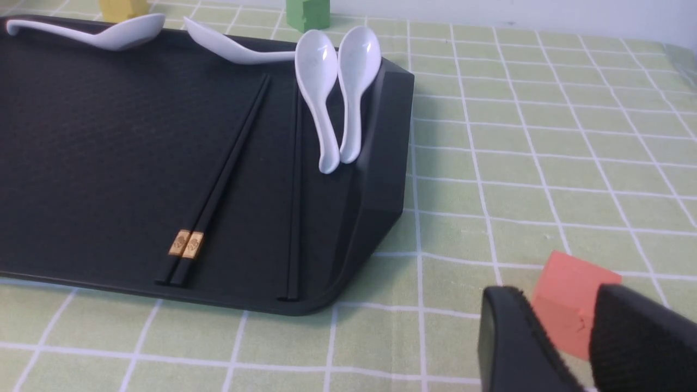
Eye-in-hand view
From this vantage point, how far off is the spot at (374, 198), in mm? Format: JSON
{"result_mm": 313}
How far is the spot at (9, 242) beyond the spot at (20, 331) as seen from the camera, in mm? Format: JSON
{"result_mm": 41}
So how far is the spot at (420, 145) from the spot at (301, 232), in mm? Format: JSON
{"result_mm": 136}
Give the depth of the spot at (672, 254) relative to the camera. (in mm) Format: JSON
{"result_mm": 325}
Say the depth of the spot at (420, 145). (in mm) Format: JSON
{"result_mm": 400}
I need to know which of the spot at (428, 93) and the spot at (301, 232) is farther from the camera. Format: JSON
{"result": "spot at (428, 93)"}
